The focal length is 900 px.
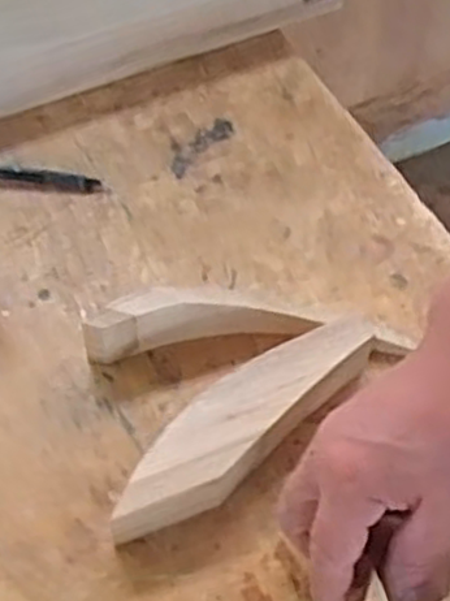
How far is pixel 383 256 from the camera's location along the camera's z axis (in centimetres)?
60.8

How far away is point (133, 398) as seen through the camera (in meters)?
0.530

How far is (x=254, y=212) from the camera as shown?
0.626 metres

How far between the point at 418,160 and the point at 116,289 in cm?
134.4

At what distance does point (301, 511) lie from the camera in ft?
1.428

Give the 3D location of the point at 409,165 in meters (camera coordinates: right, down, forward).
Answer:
(0.355, -0.259, 1.804)

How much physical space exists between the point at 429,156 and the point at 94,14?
1.252 meters

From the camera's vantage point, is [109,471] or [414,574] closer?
[414,574]

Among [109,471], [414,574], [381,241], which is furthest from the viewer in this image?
[381,241]

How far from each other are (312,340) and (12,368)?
0.183 metres

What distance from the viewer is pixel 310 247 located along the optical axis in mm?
611

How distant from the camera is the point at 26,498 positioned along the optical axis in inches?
19.44

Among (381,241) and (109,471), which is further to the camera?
(381,241)

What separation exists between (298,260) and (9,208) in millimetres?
202

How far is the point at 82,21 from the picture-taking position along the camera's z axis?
0.668 m

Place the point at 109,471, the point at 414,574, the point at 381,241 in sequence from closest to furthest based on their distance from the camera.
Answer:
the point at 414,574 → the point at 109,471 → the point at 381,241

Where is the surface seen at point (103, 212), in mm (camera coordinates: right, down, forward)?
(-85, -60, 620)

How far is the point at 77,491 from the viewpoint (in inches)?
19.61

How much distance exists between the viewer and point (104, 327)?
20.16 inches

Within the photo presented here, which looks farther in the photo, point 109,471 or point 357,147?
point 357,147

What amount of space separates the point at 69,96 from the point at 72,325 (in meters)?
0.217

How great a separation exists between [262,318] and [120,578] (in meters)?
0.175

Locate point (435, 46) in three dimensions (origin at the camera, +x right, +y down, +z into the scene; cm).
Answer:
(39.5, -47.9, 177.8)
